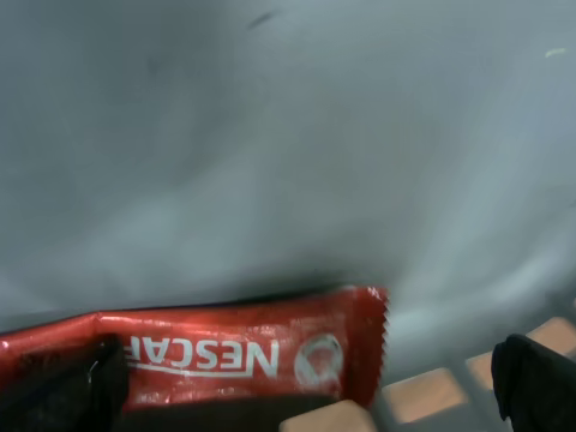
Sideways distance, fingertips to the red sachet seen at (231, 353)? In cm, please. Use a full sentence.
To line the gripper up with the red sachet seen at (231, 353), it needs to move 2.1 centimetres to the left.
